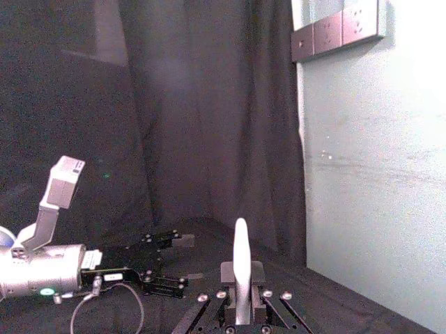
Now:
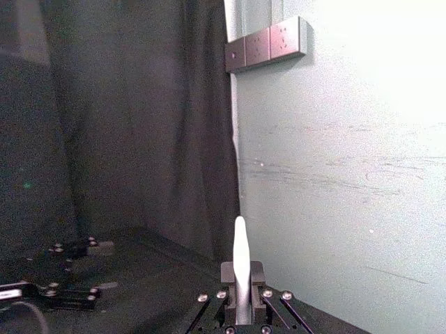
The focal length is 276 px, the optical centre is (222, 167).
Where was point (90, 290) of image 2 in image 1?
[180, 279]
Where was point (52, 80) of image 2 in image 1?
[130, 80]
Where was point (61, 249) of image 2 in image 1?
[150, 239]
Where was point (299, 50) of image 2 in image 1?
[377, 33]
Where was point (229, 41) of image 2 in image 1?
[296, 29]
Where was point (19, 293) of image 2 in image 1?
[121, 277]
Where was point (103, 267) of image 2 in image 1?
[178, 254]
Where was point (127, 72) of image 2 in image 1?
[195, 69]
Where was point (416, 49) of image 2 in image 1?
out of view
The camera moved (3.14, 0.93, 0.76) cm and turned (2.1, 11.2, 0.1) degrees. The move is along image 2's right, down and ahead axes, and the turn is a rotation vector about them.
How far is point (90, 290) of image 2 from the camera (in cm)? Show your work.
Same point in image 1: (180, 279)
Lens distortion: small
With the camera's turn undone = (180, 279) rotated by (-2.1, -11.2, -0.1) degrees = (121, 297)
Disparity in x = 121 - 90 = 31 px
Pixels from centre = 121 - 222 = -101 px
Depth = (focal length · move right - pixels from centre · move ahead) / disparity = (276 · 3.14 - (-101) · 0.76) / 31 = (866.64 - (-76.76)) / 31 = 943.4 / 31 = 30.4 cm
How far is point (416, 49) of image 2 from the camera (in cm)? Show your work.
Same point in image 1: out of view, so can't triangulate
Depth by eye ≈ 53.0 cm
